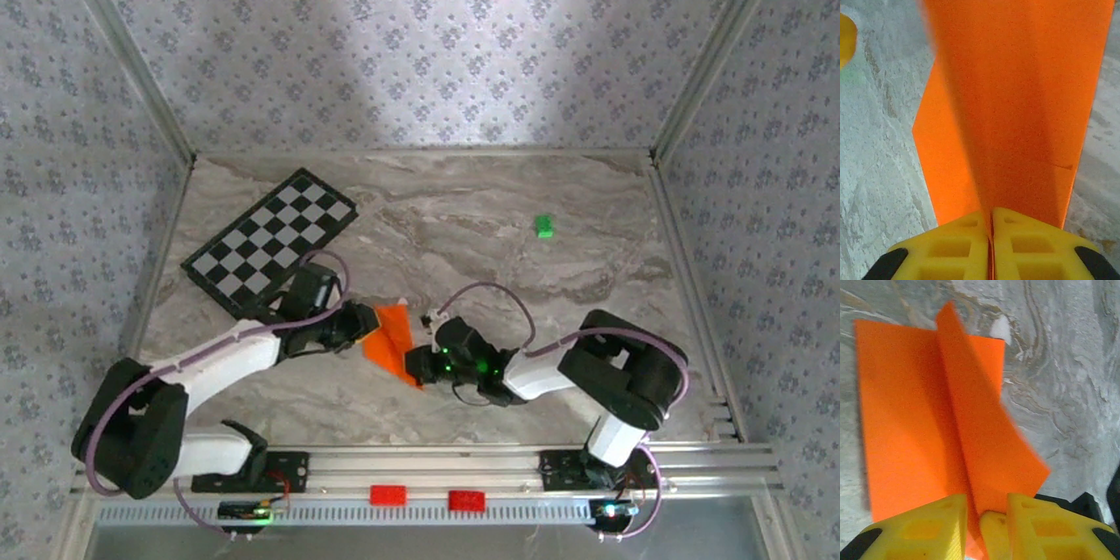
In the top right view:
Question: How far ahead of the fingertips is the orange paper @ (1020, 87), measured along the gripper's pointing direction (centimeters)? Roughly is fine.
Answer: It's 4 centimeters.

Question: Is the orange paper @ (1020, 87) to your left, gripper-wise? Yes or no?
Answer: No.

